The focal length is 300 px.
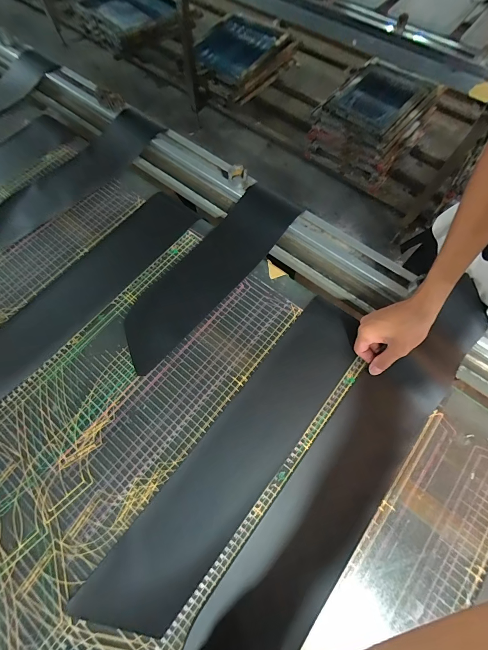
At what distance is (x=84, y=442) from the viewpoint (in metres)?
0.452

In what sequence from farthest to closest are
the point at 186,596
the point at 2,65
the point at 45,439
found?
the point at 2,65, the point at 45,439, the point at 186,596

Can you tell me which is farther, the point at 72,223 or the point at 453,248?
the point at 72,223

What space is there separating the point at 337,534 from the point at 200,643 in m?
0.209

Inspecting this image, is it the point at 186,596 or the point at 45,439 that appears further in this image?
the point at 45,439

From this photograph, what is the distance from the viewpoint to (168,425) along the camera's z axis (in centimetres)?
45.8

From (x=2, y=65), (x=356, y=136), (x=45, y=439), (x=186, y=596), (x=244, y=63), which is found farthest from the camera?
(x=244, y=63)

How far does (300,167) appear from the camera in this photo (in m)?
1.723

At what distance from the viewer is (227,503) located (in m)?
0.416

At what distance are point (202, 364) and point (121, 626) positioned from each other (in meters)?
0.336

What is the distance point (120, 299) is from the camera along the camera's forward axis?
536 mm

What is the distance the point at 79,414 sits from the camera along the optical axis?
0.466 m

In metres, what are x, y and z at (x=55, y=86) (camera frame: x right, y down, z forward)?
(-0.439, -0.558, 0.707)

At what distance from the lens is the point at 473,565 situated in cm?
38.8

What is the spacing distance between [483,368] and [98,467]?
0.612 metres

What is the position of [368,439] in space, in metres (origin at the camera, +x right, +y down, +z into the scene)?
(0.183, 0.169, 0.445)

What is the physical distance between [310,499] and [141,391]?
0.961ft

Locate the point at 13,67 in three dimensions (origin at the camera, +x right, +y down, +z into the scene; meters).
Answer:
(-0.593, -0.665, 0.781)

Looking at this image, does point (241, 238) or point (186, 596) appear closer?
point (186, 596)

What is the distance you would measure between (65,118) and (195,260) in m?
0.521

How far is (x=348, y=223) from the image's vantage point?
1.601 meters

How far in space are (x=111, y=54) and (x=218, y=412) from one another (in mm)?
2356

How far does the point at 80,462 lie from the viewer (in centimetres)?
44.2
